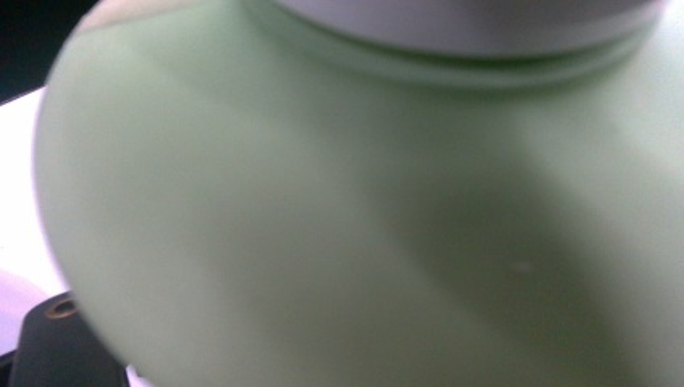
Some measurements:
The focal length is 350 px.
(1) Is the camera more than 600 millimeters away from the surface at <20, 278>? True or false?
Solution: false
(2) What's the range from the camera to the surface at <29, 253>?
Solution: around 254 millimeters
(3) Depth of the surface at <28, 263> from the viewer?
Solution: around 250 millimeters
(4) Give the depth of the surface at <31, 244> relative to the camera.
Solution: around 258 millimeters
